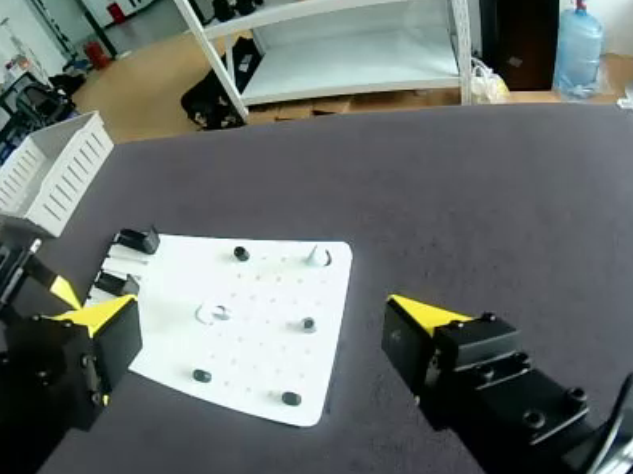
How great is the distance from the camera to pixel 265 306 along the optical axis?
0.287 meters

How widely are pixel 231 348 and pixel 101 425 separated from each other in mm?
174

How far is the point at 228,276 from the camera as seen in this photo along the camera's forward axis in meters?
0.314

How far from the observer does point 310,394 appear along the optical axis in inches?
9.38

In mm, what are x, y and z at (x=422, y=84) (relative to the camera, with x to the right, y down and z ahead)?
(479, -643, 1320)

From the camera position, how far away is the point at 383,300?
0.269 m

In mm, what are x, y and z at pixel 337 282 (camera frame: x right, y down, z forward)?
(18, 38, 283)

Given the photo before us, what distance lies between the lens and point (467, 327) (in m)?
0.082

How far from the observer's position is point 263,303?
0.952 feet

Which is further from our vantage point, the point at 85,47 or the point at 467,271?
the point at 85,47

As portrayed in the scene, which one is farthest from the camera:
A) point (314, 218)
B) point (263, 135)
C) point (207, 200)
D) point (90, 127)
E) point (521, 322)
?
point (90, 127)

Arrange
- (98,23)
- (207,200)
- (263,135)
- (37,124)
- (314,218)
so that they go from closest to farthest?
1. (314,218)
2. (207,200)
3. (263,135)
4. (37,124)
5. (98,23)

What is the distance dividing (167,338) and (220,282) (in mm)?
77

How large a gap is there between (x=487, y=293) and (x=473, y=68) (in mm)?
1361

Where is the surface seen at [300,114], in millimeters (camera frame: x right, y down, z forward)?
(-71, -590, 1562)

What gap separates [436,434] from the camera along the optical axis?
0.661 ft

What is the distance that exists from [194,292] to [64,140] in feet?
1.810

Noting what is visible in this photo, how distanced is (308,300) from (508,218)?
0.627ft

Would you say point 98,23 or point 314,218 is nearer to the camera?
point 314,218

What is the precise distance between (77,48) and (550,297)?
5.212 m

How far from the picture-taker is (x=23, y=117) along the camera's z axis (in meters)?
1.894

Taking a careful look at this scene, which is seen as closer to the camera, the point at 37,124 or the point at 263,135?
the point at 263,135

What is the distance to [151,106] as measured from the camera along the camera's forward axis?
2211 millimetres
